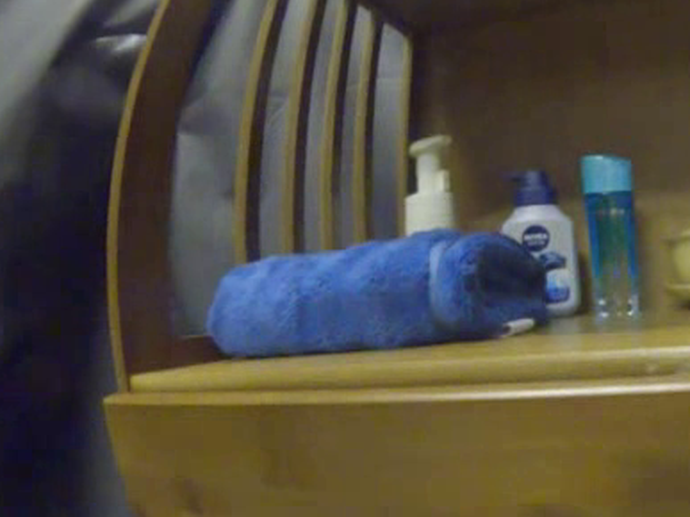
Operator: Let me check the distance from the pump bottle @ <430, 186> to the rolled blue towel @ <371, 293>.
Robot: ~257 mm
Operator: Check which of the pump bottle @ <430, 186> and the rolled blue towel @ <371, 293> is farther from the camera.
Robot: the pump bottle
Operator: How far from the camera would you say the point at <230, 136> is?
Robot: ~775 mm
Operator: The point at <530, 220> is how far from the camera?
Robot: ~460 mm
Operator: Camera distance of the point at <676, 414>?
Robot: ~131 mm
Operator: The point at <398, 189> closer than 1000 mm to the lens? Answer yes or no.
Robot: yes
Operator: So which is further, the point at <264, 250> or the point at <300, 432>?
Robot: the point at <264, 250>
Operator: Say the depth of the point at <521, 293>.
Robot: ~320 mm
